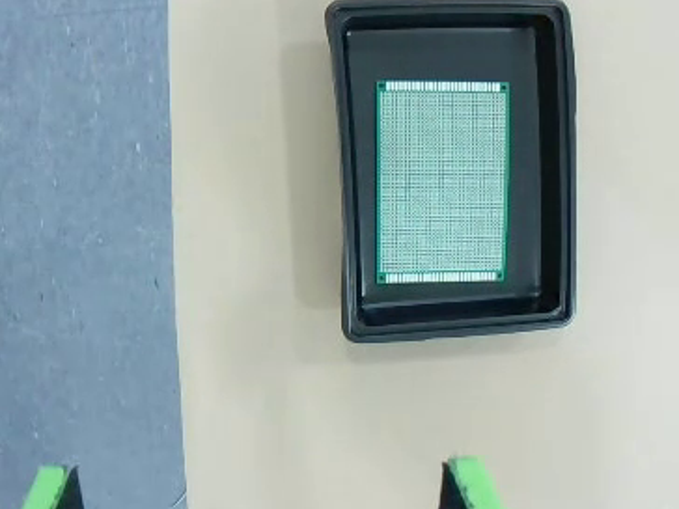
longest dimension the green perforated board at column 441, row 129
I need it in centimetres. Somewhere around 11.9 cm.
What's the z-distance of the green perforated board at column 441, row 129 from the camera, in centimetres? About 37.7 cm from the camera.
